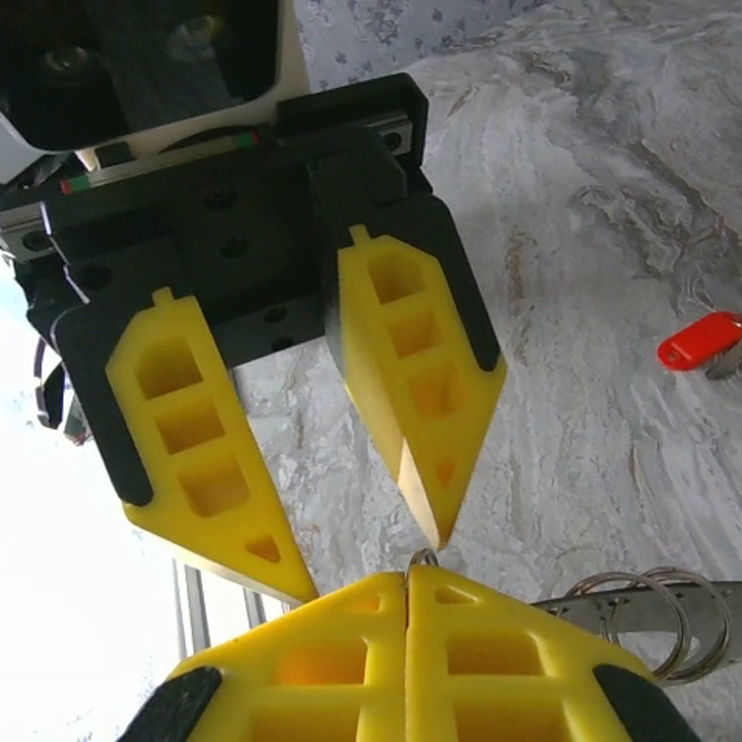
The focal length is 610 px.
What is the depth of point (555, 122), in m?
0.49
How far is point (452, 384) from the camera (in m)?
0.12
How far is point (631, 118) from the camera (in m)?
0.46
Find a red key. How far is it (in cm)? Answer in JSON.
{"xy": [714, 333], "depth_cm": 31.4}
